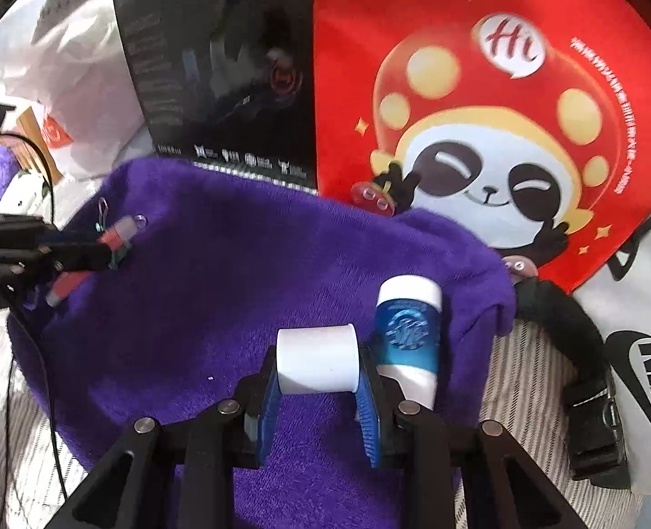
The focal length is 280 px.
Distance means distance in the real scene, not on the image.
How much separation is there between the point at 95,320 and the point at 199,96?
19.9 centimetres

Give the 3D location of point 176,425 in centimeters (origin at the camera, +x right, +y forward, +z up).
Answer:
(-4.5, 6.5, -4.8)

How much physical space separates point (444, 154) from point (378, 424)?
0.136 metres

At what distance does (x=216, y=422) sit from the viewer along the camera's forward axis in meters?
0.065

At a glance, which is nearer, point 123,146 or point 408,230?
point 408,230

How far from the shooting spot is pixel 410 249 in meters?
0.157

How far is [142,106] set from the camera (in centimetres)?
21.4

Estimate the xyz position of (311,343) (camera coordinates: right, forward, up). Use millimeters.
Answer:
(-5, 102, -30)

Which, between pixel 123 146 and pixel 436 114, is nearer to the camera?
pixel 436 114

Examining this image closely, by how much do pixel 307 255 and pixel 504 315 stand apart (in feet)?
0.423

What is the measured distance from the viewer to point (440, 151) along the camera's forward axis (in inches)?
5.33

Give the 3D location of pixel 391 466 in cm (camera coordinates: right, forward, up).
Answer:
(1.9, 6.2, -5.6)

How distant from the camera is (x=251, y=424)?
0.068 metres

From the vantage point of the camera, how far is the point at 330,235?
174 millimetres

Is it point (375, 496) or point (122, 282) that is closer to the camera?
point (375, 496)

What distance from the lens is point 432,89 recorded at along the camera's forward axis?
114 millimetres

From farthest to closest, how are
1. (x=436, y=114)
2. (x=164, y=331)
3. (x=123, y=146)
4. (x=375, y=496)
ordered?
(x=123, y=146) > (x=164, y=331) > (x=436, y=114) > (x=375, y=496)

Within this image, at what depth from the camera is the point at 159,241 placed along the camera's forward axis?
192 millimetres

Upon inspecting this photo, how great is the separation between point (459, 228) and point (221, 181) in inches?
6.49

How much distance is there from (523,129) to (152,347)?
0.245 meters

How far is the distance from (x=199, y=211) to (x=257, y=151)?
0.071 meters

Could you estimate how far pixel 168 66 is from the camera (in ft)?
0.548

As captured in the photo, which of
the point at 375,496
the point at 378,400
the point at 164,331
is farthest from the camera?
the point at 164,331
